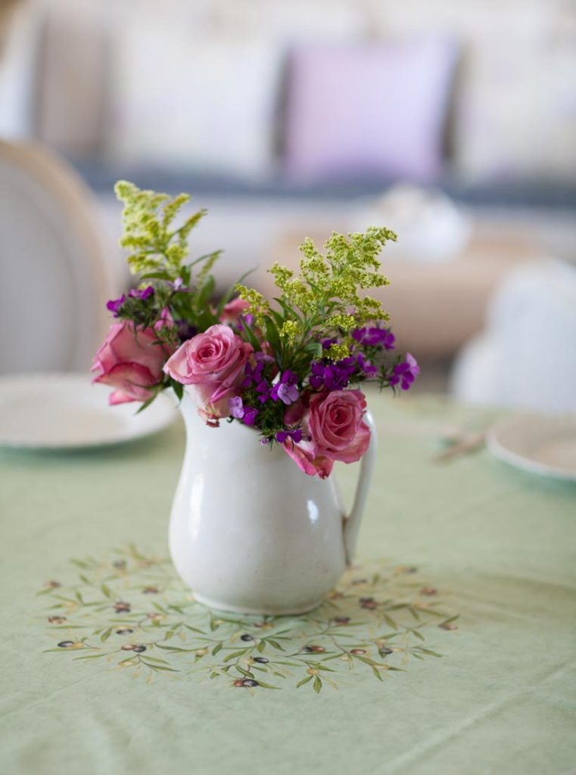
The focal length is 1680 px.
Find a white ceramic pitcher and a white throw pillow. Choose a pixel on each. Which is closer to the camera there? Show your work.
White ceramic pitcher: pixel (258, 521), depth ≈ 113.8 cm
White throw pillow: pixel (193, 101), depth ≈ 487.8 cm
Comparison: 113.8 < 487.8
Closer to the camera: white ceramic pitcher
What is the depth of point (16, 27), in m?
4.92
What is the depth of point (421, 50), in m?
4.88
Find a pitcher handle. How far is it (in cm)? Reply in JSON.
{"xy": [360, 492], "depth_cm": 116.9}
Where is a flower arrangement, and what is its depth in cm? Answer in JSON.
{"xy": [255, 337], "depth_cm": 111.2}
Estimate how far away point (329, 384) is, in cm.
107.3
